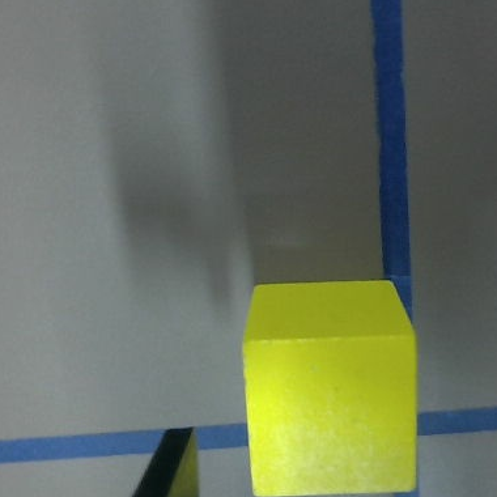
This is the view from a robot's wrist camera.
The gripper tips — how far from the block at x=334, y=402? 1.8 cm
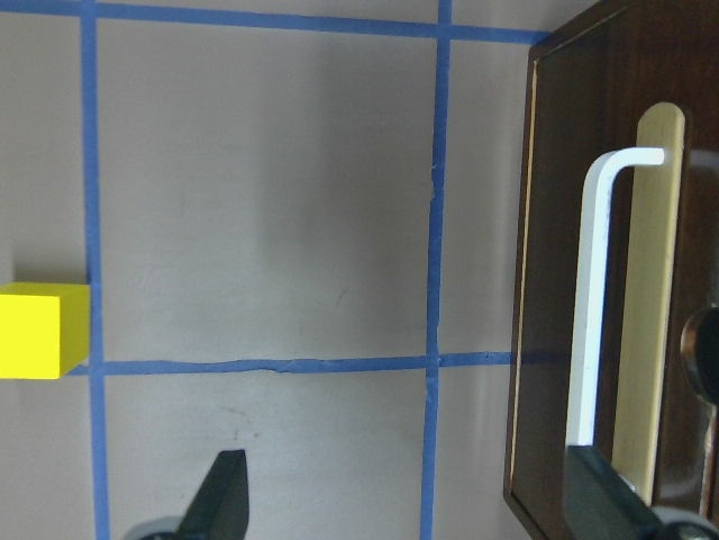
The gripper tips — how far from the white handle at x=592, y=305? 13.2 cm
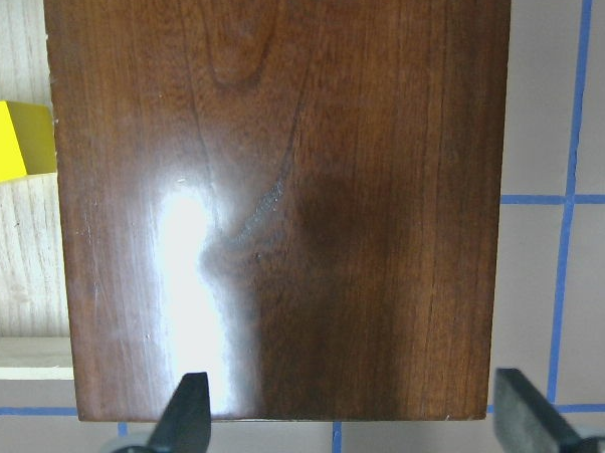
The gripper tips — how far from the block at x=19, y=142? 27.5 cm
